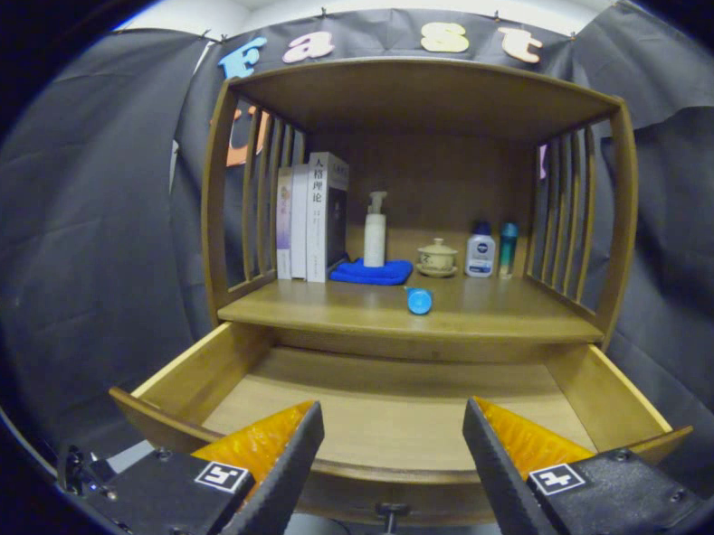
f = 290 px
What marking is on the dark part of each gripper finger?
Each has a black-and-white square marker on it.
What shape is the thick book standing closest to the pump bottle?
A rectangular block
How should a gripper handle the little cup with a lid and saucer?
Gently, keeping it upright
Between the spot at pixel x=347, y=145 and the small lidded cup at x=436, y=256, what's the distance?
35.2 centimeters
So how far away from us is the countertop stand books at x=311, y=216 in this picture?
51.1 centimeters
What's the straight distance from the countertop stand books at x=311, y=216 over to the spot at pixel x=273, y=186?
10.2 centimeters
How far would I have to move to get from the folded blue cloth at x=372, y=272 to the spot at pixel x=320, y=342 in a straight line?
17.2 centimeters
